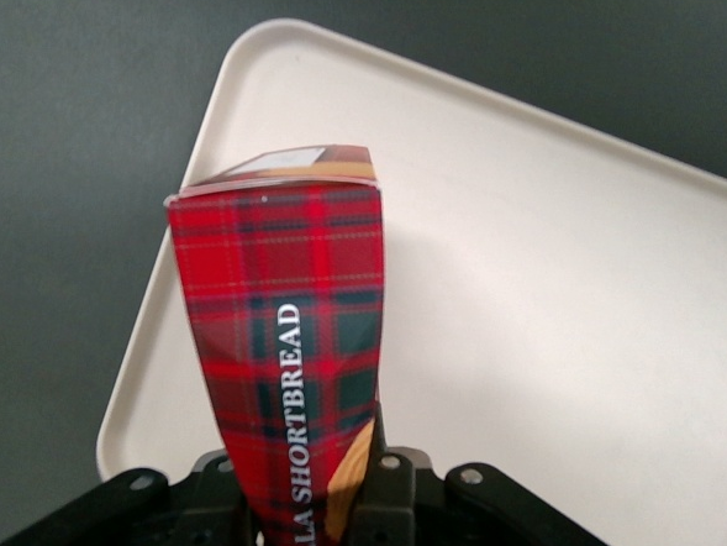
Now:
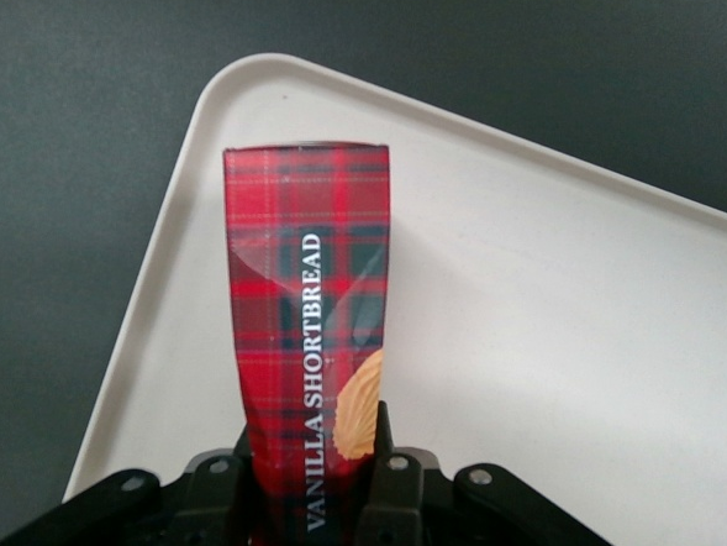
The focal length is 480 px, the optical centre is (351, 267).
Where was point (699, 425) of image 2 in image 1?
[655, 353]
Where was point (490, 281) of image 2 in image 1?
[474, 222]
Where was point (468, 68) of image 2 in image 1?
[459, 34]
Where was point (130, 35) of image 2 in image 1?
[165, 4]
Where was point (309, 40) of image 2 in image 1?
[319, 8]
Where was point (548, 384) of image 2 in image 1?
[523, 313]
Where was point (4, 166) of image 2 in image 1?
[61, 116]
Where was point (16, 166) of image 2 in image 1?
[71, 116]
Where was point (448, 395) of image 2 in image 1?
[435, 320]
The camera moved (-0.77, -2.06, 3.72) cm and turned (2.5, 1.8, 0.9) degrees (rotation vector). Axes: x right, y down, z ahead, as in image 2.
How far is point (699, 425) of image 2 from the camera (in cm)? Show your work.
Same point in image 1: (655, 353)
Lens distortion: small
Corrected for the turn = (655, 353) rotated by (-2.5, -1.8, -0.9) degrees = (638, 368)
Parallax in x = 638 − 699 = -61 px
Pixels from centre = 638 − 351 = 287 px
Depth = (focal length × move right − pixels from centre × move ahead) / parallax = (480 × (-0.77) − 287 × 3.72) / (-61) = (-369.6 − 1067.64) / (-61) = -1437.24 / (-61) = 23.6 cm
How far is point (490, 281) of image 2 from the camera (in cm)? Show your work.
Same point in image 1: (474, 222)
Lens distortion: small
Corrected for the turn = (474, 222) rotated by (-2.5, -1.8, -0.9) degrees = (457, 242)
Parallax in y = 242 − 281 = -39 px
Pixels from centre = 242 − 267 = -25 px
Depth = (focal length × move down − pixels from centre × move ahead) / parallax = (480 × (-2.06) − (-25) × 3.72) / (-39) = (-988.8 − (-93)) / (-39) = -895.8 / (-39) = 23.0 cm
